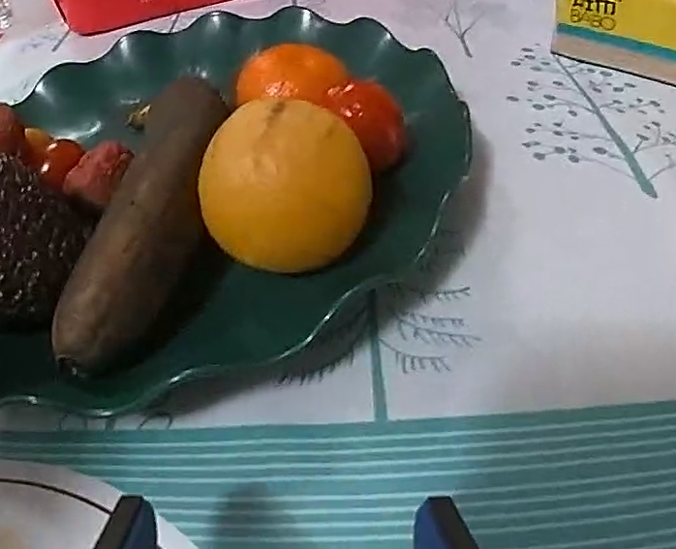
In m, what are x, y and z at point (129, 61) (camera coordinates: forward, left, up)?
(0.295, 0.110, 0.119)

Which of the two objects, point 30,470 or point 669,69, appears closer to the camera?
point 30,470

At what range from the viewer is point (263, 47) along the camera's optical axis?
287 millimetres

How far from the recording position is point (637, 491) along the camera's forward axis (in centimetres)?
13.3

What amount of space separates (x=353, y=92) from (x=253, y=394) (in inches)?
4.19

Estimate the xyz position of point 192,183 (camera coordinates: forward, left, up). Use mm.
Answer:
(179, 45, 29)

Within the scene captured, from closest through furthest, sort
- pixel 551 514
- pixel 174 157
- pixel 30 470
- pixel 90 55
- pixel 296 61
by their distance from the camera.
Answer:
pixel 551 514 → pixel 30 470 → pixel 174 157 → pixel 296 61 → pixel 90 55

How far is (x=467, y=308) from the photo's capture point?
0.180m

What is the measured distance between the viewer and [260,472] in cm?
14.9

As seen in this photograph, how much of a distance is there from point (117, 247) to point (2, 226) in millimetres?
42

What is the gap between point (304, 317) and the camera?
0.527 feet

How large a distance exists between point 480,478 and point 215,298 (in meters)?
0.099

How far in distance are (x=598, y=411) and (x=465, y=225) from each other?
81 millimetres

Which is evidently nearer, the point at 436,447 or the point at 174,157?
the point at 436,447

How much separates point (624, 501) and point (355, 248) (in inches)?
4.28

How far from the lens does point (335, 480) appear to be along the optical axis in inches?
5.74

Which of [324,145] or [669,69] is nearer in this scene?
[324,145]

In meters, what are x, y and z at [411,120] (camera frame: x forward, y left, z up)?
(0.226, -0.029, 0.061)

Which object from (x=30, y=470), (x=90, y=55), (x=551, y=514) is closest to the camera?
(x=551, y=514)

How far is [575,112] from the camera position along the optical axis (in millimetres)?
249

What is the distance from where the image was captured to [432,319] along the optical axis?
0.178 meters

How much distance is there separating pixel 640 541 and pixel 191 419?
12.8 cm

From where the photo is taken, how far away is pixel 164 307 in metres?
0.171
